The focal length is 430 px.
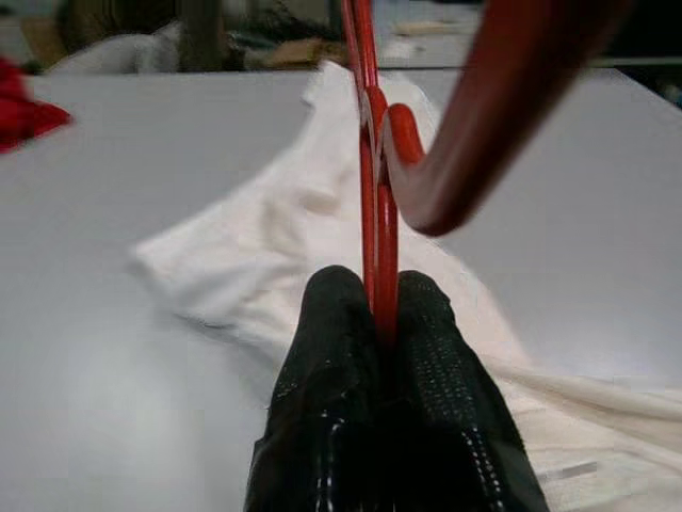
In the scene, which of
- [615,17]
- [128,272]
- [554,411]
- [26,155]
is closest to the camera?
[615,17]

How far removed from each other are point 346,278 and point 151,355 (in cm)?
22.2

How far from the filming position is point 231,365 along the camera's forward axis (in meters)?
0.256

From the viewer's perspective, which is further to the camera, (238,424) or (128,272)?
(128,272)

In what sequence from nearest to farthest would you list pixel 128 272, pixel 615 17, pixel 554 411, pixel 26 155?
pixel 615 17
pixel 554 411
pixel 128 272
pixel 26 155

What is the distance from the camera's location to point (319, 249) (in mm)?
312

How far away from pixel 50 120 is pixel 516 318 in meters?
0.586

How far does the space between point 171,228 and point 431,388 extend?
347 millimetres

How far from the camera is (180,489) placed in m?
0.203

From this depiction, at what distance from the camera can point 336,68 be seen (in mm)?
645

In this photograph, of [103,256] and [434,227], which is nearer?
[434,227]

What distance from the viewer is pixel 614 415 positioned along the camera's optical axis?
0.728ft

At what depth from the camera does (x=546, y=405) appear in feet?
0.744

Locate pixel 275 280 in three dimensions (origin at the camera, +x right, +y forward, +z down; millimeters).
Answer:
(-42, 274, 17)

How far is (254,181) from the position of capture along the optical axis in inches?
16.05

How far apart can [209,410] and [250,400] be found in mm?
22

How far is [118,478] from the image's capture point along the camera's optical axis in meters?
0.207

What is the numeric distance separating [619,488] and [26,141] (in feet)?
2.101

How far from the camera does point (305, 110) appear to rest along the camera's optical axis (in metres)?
0.571

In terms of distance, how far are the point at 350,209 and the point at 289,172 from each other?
0.091 meters

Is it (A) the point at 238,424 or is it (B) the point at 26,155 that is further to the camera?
(B) the point at 26,155

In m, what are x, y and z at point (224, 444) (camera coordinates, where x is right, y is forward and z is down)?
(-0.059, 0.219, 0.097)

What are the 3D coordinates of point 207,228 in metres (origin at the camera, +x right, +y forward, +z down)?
(-0.108, 0.348, -0.019)
